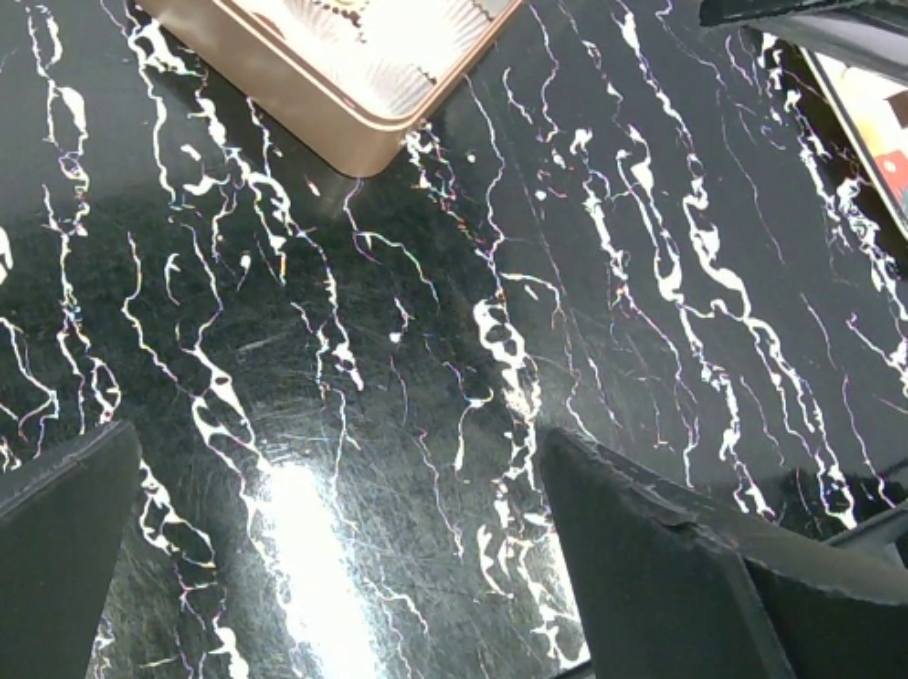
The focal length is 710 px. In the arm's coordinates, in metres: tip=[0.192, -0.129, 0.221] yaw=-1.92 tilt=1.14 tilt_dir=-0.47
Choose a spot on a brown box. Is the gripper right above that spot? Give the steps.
Brown box: at (357, 139)
Going straight down, the gripper lands at: (235, 502)
Error right in the picture ≈ 0.050 m
Error up in the picture ≈ 0.184 m
Picture right, in the arm's axes = (cos(yaw), sin(yaw)) = (cos(-1.92), sin(-1.92)) = (-0.342, -0.940)
Picture up, in the arm's axes = (-sin(yaw), cos(yaw)) = (0.940, -0.342)
Move = error right × picture right + error up × picture up = 0.050 × (-0.342, -0.940) + 0.184 × (0.940, -0.342) = (0.156, -0.110) m
Goal = tip + move = (0.192, -0.129) + (0.156, -0.110) = (0.348, -0.239) m
Length of the move = √(0.156² + (-0.110)²) = 0.191 m
Lined up (within 0.02 m)? 0.191 ≥ 0.02, so no
